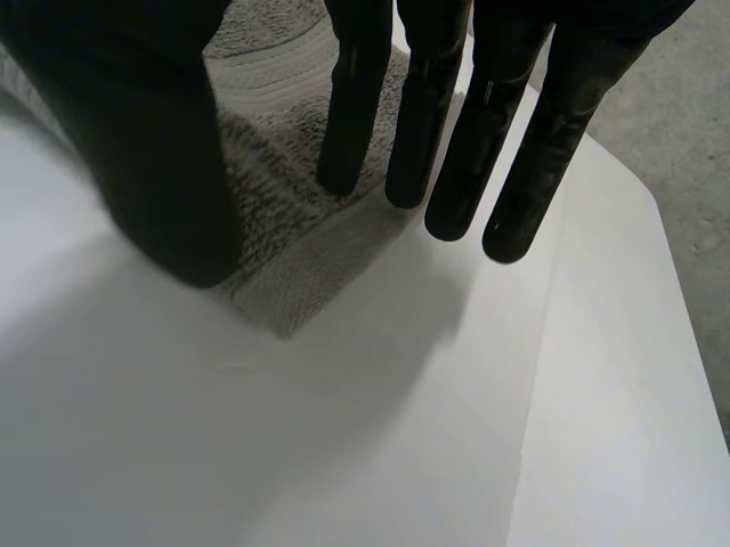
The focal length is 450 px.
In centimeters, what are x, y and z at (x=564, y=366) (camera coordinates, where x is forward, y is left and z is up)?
(20.2, -9.2, -4.4)

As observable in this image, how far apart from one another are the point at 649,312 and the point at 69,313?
325 mm

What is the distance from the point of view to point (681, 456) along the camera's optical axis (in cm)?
21.4

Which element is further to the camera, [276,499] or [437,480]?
[437,480]

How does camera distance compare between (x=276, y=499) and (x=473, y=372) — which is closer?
(x=276, y=499)

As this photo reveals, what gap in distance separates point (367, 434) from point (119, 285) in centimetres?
7.9

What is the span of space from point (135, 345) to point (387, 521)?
7.9 centimetres

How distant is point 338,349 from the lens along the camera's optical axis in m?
0.139

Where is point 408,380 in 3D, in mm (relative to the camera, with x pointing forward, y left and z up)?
(147, -16, -36)

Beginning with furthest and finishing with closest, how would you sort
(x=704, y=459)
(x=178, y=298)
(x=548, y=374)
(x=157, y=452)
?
(x=704, y=459) > (x=548, y=374) > (x=178, y=298) > (x=157, y=452)

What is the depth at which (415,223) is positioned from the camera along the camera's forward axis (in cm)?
19.1

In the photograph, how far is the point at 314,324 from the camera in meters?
0.140

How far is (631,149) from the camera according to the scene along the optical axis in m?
0.560

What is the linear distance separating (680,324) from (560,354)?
0.176 m

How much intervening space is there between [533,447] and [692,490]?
10.4 cm

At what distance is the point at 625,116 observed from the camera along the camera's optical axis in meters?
0.547

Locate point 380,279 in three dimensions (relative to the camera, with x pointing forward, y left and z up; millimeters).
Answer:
(164, -7, -4)

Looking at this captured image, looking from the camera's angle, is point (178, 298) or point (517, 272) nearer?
point (178, 298)

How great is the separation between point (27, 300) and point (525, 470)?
0.513 ft

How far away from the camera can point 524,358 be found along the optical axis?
0.616 feet

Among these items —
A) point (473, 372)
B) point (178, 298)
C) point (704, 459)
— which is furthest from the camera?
point (704, 459)

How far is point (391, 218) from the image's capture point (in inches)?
7.21

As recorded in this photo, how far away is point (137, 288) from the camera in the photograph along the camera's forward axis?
11.6 centimetres
